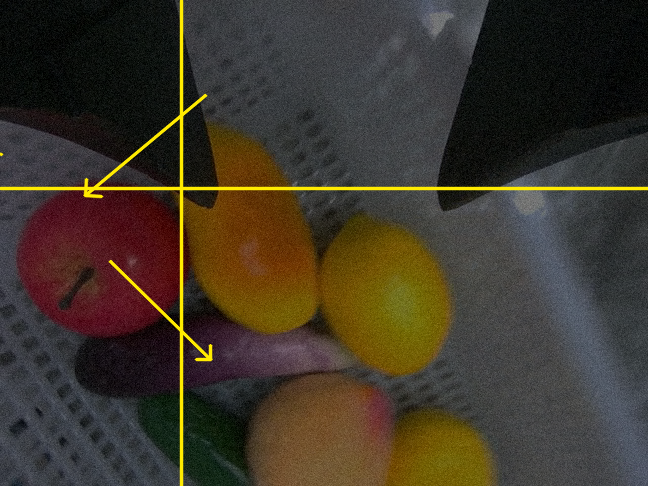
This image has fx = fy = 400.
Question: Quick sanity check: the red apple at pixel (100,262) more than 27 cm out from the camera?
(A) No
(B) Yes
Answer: (A) No

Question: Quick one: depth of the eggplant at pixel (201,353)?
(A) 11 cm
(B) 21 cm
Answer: (B) 21 cm

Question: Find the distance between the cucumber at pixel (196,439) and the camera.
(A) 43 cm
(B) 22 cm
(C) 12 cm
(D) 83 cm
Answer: (B) 22 cm

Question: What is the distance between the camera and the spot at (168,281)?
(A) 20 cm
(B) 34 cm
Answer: (A) 20 cm

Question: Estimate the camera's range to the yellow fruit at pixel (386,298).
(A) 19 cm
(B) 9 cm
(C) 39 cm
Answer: (A) 19 cm

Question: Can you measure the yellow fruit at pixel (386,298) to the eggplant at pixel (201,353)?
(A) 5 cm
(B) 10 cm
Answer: (B) 10 cm

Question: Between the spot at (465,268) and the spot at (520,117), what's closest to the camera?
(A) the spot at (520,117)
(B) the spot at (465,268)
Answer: (A) the spot at (520,117)

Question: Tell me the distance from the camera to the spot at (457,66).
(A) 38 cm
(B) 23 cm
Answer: (B) 23 cm

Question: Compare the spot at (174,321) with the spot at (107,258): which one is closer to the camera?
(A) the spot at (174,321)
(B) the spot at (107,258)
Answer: (B) the spot at (107,258)

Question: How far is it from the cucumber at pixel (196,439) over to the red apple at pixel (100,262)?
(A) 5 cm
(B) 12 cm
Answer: (B) 12 cm

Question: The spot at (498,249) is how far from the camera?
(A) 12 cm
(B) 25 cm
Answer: (B) 25 cm

